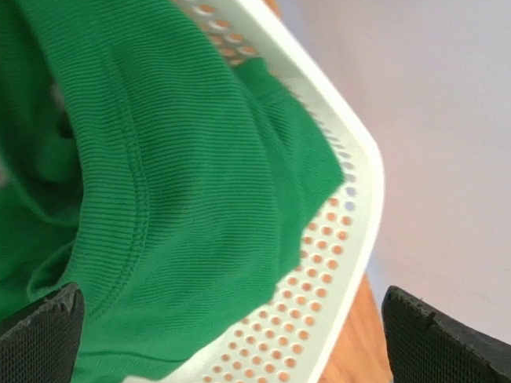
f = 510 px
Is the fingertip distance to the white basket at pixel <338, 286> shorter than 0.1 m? no
